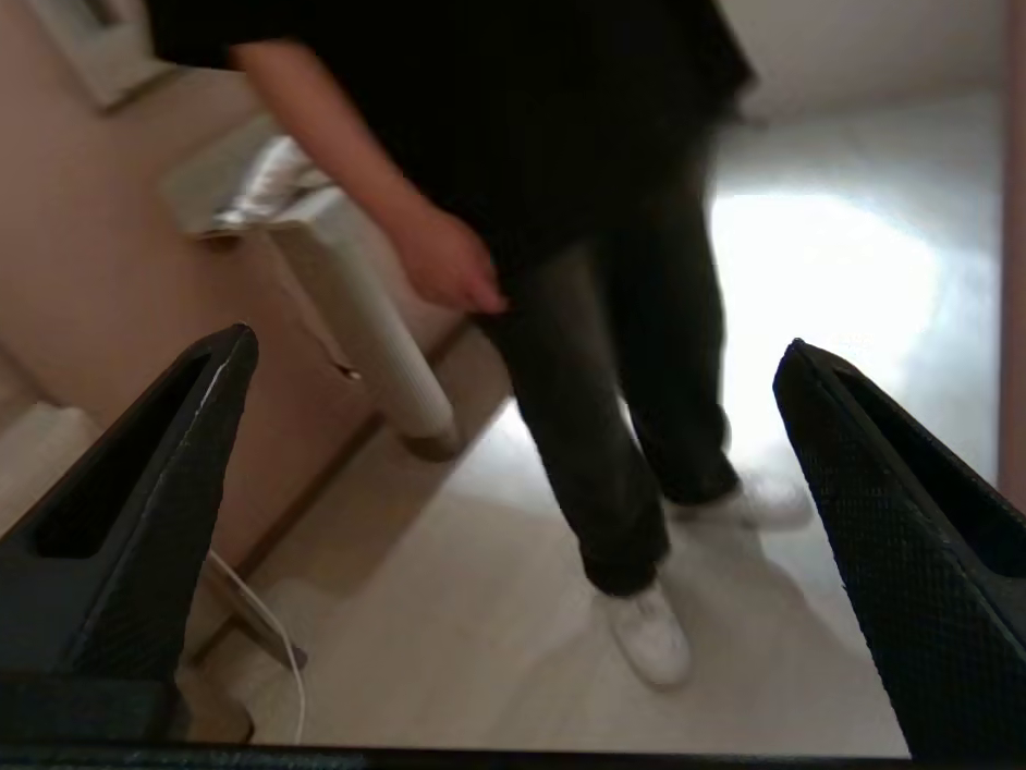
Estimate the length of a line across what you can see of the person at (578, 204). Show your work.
Actual size ≈ 46.3 cm
Edge pixels: (445, 308), (751, 70)
Apparent size = √((751 - 445)² + (308 - 70)²) = 388 px
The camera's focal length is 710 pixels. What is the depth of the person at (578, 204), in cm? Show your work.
Depth = focal length · actual size / apparent size = 710 · 46.3 / 388 = 84.7 cm
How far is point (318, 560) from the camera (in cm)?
179.5
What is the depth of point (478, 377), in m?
2.10
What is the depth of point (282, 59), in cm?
71.5
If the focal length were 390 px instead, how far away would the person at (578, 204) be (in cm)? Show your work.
Depth = focal length · actual size / apparent size = 390 · 46.3 / 388 = 46.5 cm
